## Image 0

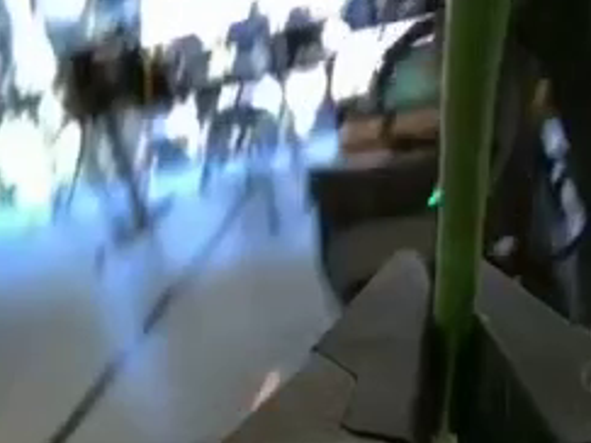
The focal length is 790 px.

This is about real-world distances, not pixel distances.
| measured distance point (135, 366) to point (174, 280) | 33.3 in |
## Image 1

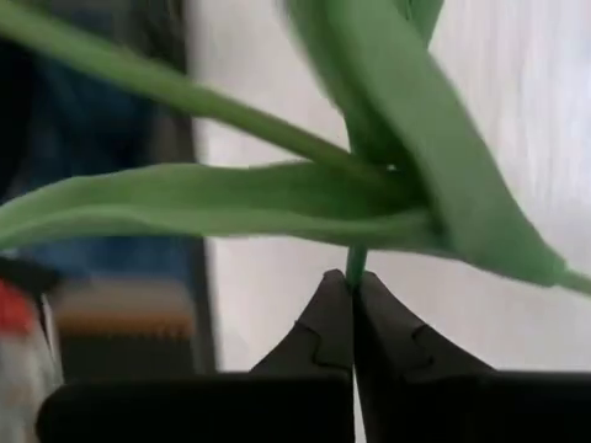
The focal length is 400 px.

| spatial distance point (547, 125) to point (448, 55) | 2.6 in |
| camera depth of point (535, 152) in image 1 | 7.9 in |
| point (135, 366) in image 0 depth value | 127.6 in |
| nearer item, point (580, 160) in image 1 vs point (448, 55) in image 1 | Point (580, 160) in image 1 |
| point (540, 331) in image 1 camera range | 7.8 in |
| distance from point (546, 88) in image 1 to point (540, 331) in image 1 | 5.0 in |
